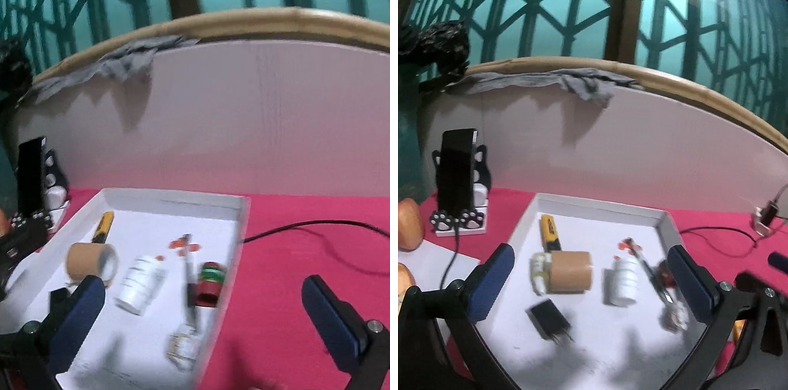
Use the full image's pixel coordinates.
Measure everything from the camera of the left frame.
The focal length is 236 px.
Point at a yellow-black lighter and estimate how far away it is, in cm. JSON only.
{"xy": [103, 227], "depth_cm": 34.2}
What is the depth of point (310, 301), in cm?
9.8
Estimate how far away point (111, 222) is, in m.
0.36
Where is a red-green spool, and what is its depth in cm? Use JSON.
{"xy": [211, 280], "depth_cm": 22.4}
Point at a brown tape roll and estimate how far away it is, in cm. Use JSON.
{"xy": [91, 264], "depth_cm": 23.8}
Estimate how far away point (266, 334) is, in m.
0.20
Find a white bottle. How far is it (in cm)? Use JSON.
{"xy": [143, 284], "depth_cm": 22.5}
